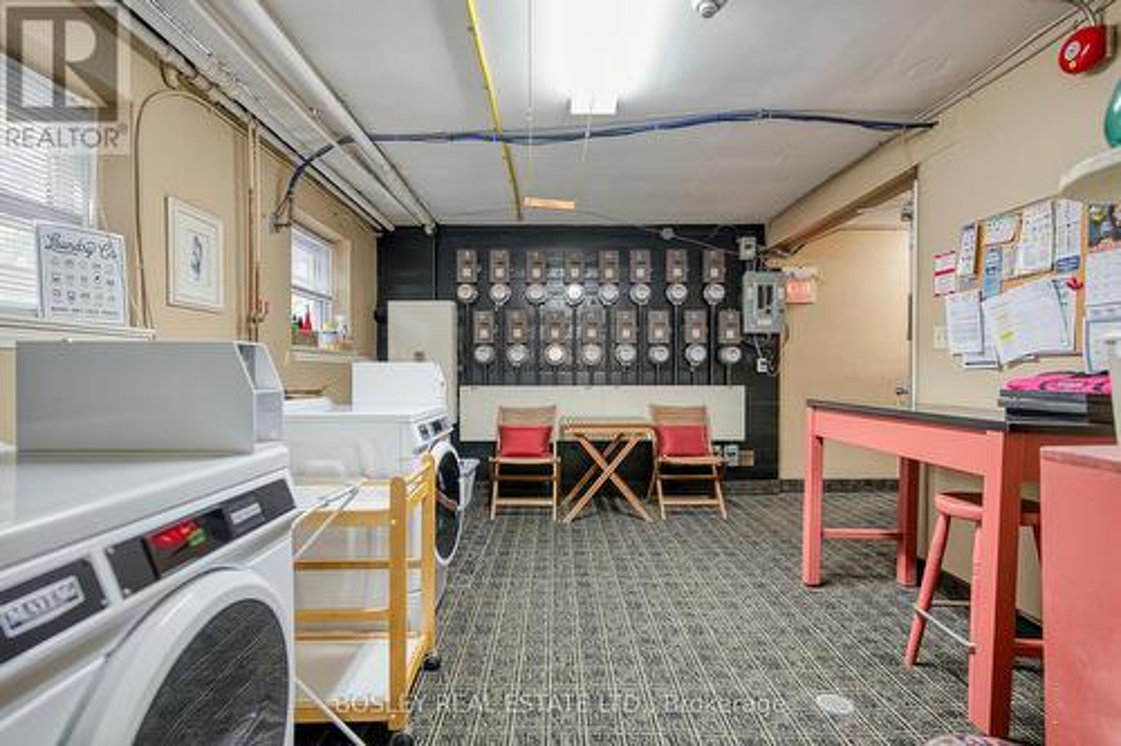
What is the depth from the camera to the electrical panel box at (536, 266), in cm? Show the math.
Edge pixels: (536, 249), (536, 283)
Actual span parallel to the image plane ≈ 31.2 cm
Apparent span = 283 - 249 = 34 px
Focal length ≈ 510 px
Depth = focal length × actual span / apparent span = 510 × 31.2 / 34 = 468.0 cm
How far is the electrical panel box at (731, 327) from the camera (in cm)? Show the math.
Edge pixels: (729, 308), (729, 345)
Actual span parallel to the image plane ≈ 33.5 cm
Apparent span = 345 - 308 = 37 px
Depth = focal length × actual span / apparent span = 510 × 33.5 / 37 = 461.8 cm
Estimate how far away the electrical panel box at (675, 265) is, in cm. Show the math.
Edge pixels: (677, 248), (677, 283)
Actual span parallel to the image plane ≈ 31.7 cm
Apparent span = 283 - 248 = 35 px
Depth = focal length × actual span / apparent span = 510 × 31.7 / 35 = 461.9 cm
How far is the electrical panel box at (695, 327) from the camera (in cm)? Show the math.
Edge pixels: (695, 309), (695, 343)
Actual span parallel to the image plane ≈ 31.6 cm
Apparent span = 343 - 309 = 34 px
Depth = focal length × actual span / apparent span = 510 × 31.6 / 34 = 474.0 cm
